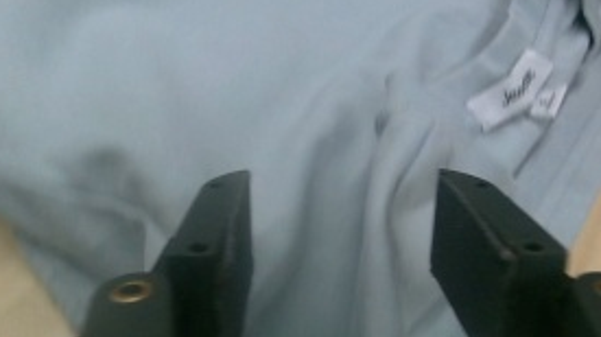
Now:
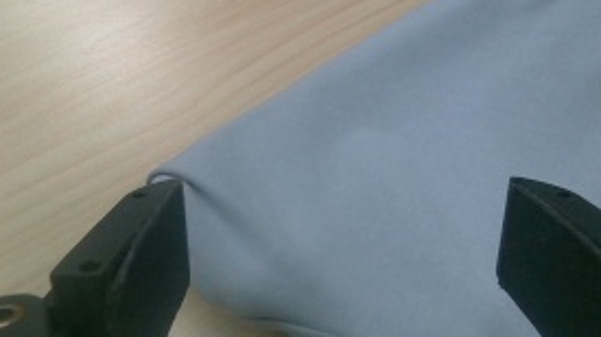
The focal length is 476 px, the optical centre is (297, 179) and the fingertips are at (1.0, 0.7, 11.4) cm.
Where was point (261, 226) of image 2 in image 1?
out of view
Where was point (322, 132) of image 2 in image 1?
[68, 6]
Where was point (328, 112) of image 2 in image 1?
out of view
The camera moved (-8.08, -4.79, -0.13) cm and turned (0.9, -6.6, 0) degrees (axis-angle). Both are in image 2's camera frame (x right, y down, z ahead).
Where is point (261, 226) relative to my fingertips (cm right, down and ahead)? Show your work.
In image 1: out of view, so can't triangulate
Depth by eye ≈ 16.3 cm
Right of the camera = (x − centre x) × depth ÷ focal length = (261 − 297) × 16.3 ÷ 476 = -1.2 cm
Down from the camera = (y − centre y) × depth ÷ focal length = (226 − 179) × 16.3 ÷ 476 = 1.6 cm
From the fingertips = (right, down, depth) − fingertips = (-1.2, 1.6, 16.3) − (1.0, 0.7, 11.4) = (-2.2, 0.9, 4.9) cm
Is that point where the fingertips would close? no
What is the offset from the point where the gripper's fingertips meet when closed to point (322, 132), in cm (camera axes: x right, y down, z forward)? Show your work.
In image 1: (68, 6)
Lens distortion: small
With the camera's turn undone = (68, 6) rotated by (-0.9, 6.6, 0) degrees = (133, 22)
Shift in x = 133 − 322 = -189 px
Pixels from centre = 133 − 297 = -164 px
Depth = (focal length × move right − pixels from centre × move ahead) ÷ shift = (476 × (-8.08) − (-164) × (-0.13)) ÷ (-189) = (-3846.08 − 21.32) ÷ (-189) = -3867.4 ÷ (-189) = 20.5 cm
Right of the camera = (x − centre x) × depth ÷ focal length = (322 − 297) × 20.5 ÷ 476 = 1.1 cm
Down from the camera = (y − centre y) × depth ÷ focal length = (132 − 179) × 20.5 ÷ 476 = -2.0 cm
From the fingertips = (right, down, depth) − fingertips = (1.1, -2.0, 20.5) − (1.0, 0.7, 11.4) = (0.1, -2.7, 9.1) cm
Is that point where the fingertips would close? no
